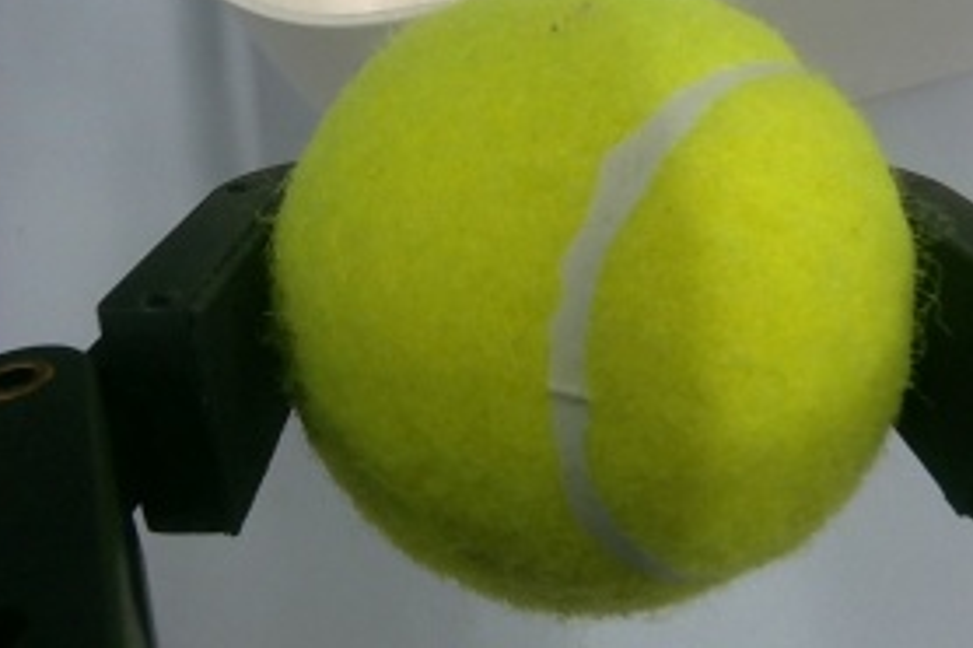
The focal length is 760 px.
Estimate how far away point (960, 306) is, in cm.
7.7
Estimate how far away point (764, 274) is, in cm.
6.1
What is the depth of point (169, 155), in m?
0.272
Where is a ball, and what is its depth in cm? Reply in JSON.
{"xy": [593, 246], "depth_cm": 6.0}
